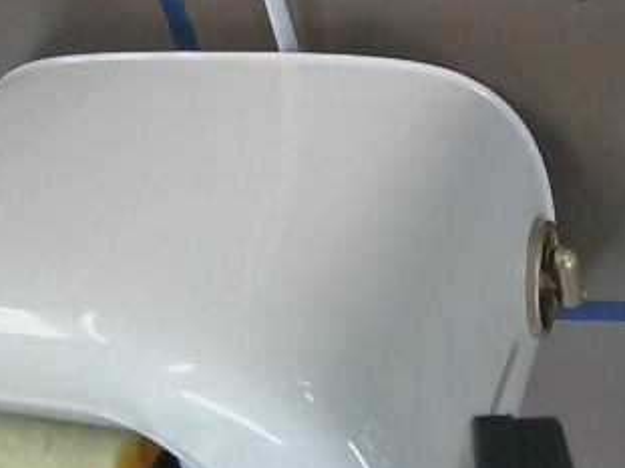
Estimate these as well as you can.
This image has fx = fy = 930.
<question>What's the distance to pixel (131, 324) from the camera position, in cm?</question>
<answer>22.5 centimeters</answer>
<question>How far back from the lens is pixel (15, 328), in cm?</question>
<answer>23.6 centimeters</answer>
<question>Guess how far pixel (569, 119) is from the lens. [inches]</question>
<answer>12.3 inches</answer>
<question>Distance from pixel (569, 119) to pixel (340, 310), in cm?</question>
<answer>13.3 centimeters</answer>
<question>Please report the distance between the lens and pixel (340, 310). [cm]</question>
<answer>22.4 centimeters</answer>
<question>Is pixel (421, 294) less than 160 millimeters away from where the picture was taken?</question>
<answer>no</answer>
